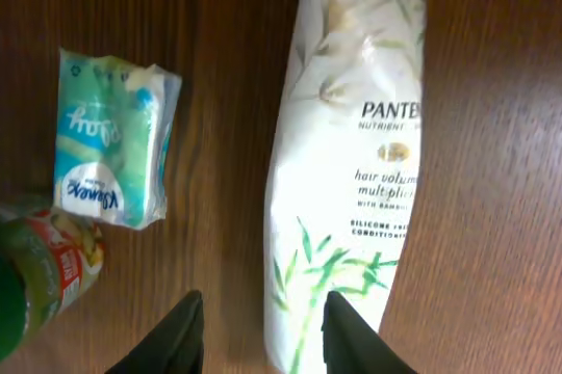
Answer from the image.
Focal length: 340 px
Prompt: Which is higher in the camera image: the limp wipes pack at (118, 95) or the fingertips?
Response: The limp wipes pack at (118, 95).

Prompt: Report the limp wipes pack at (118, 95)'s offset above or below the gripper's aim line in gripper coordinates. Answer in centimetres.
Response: Up 4.7 centimetres.

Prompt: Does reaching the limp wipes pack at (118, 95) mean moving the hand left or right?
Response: Left.

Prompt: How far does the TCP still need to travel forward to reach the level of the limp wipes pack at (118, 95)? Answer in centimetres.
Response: 7.3 centimetres.

